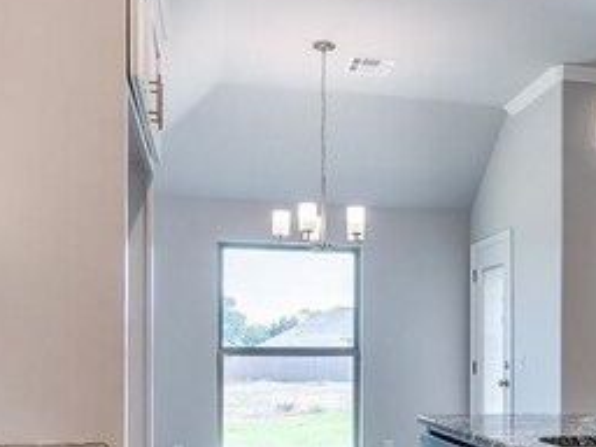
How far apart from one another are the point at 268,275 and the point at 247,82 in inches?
70.9

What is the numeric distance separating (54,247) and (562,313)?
11.0ft

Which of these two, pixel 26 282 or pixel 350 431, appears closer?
pixel 26 282

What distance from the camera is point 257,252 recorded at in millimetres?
6528

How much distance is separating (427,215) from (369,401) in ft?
5.57

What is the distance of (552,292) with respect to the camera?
4688 mm

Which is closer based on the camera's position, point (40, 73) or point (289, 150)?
point (40, 73)

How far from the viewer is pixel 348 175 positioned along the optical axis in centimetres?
621

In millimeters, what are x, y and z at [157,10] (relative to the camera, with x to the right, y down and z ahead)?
(-554, -846, 3369)

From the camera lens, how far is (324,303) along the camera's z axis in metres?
6.52

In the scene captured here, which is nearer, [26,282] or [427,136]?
[26,282]

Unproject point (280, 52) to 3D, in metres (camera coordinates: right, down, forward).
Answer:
(-0.08, -1.00, 4.82)

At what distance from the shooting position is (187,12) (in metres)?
3.91

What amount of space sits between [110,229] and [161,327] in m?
4.16

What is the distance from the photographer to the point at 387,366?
638 cm

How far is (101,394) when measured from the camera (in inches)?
81.3

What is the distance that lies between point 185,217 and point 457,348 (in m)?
2.55

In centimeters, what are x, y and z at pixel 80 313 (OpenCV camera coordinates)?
(-57, 25, 209)

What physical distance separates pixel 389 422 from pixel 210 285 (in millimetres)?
1911

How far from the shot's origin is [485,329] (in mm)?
6021

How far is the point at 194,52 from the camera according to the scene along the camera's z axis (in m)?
4.49
